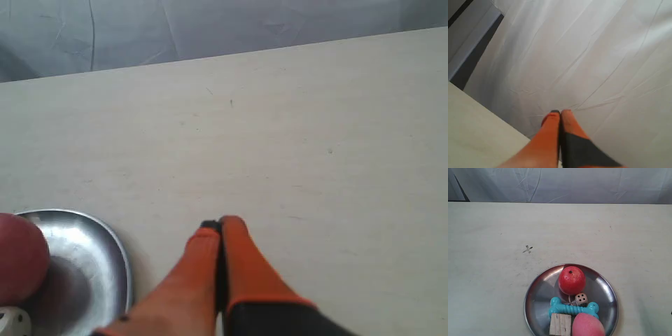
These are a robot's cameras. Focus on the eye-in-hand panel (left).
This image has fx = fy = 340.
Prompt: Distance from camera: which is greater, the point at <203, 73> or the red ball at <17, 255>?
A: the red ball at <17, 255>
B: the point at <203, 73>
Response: B

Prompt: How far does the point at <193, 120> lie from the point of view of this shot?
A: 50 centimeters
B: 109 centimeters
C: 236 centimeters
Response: A

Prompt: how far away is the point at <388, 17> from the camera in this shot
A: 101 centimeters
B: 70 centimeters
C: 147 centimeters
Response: B

